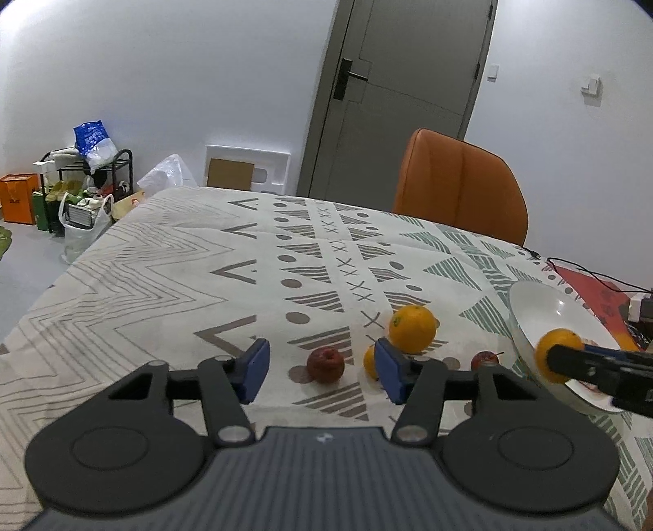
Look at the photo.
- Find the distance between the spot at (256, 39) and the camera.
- 117.6 cm
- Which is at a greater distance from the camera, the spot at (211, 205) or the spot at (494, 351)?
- the spot at (211, 205)
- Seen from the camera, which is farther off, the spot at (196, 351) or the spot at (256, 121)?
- the spot at (256, 121)
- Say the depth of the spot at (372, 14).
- 114.0 cm
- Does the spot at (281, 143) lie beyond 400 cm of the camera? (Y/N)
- N
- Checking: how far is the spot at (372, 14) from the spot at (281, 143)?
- 89.5 cm
